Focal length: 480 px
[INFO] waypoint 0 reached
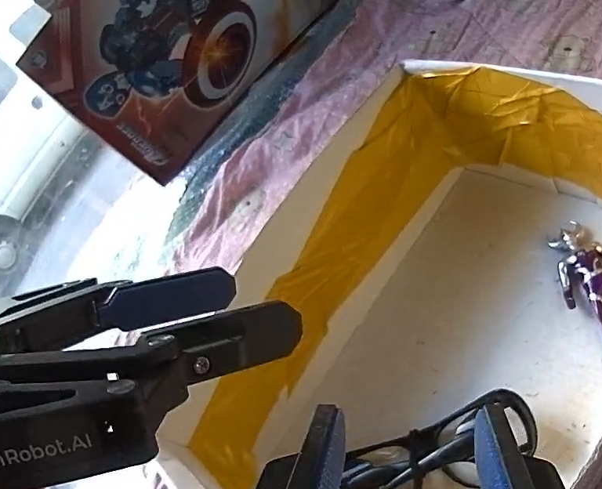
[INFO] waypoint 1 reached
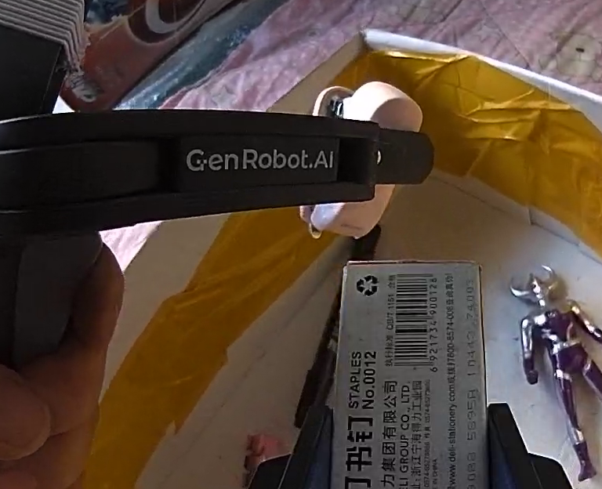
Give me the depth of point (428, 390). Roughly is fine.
106 mm
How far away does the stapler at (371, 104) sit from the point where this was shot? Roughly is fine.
162 mm
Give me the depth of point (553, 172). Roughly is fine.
211 mm
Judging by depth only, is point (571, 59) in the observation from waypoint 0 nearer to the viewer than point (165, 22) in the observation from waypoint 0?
yes
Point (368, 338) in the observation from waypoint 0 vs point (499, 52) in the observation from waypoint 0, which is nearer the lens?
point (368, 338) in the observation from waypoint 0
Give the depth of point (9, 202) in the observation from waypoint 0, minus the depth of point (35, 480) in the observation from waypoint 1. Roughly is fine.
4222 mm
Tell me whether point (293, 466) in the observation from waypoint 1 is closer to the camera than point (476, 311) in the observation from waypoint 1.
yes
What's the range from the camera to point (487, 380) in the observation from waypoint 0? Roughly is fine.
281 mm
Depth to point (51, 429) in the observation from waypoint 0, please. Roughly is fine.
94 mm
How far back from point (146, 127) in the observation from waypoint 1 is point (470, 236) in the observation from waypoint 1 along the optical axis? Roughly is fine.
205 mm
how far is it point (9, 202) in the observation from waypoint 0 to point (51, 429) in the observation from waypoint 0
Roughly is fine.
5203 mm
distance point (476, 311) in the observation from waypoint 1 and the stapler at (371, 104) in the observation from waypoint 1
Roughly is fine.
84 mm
